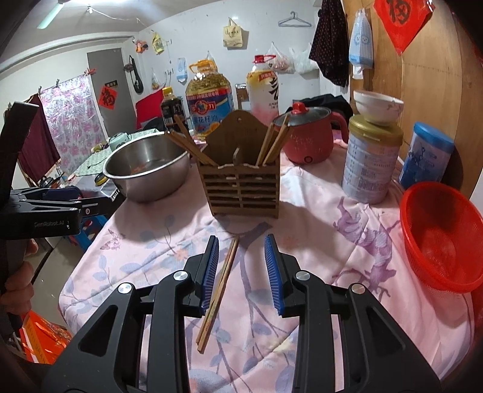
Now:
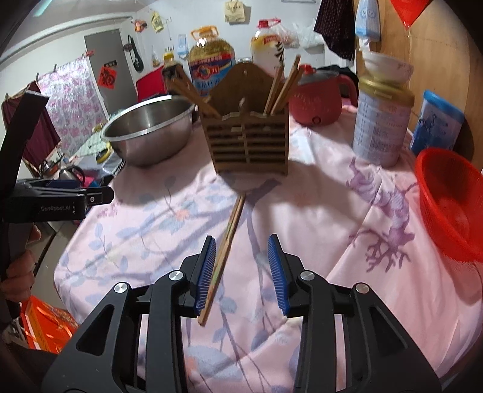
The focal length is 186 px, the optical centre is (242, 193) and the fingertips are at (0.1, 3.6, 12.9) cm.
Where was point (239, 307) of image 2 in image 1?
[232, 338]
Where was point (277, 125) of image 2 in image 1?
[268, 175]
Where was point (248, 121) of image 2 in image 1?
[242, 171]
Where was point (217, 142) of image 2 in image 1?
[213, 188]
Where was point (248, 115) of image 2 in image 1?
[241, 166]
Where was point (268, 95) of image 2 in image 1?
[261, 146]
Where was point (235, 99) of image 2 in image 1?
[230, 147]
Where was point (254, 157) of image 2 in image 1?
[247, 203]
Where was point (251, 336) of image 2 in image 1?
[243, 362]
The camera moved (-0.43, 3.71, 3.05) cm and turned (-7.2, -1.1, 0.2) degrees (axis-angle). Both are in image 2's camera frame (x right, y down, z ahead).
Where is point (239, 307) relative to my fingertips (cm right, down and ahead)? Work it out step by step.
In image 1: (232, 338)
Lens distortion: too large to triangulate
Estimated depth ≈ 18.5 cm
Right of the camera ≈ -0.3 cm
Down from the camera ≈ 13.1 cm
From the fingertips = (right, down, depth) − fingertips = (-0.3, 13.1, 18.5) − (0.1, 3.6, 12.9) = (-0.4, 9.5, 5.6) cm
If I closed now, would that point be between the fingertips? no
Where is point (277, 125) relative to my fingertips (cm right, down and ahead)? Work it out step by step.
In image 1: (268, 175)
Lens distortion: too large to triangulate
Estimated depth ≈ 27.1 cm
Right of the camera ≈ 5.4 cm
Down from the camera ≈ -10.6 cm
From the fingertips = (right, down, depth) − fingertips = (5.4, -10.6, 27.1) − (0.1, 3.6, 12.9) = (5.3, -14.2, 14.2) cm
If I closed now, would that point be between the fingertips? no
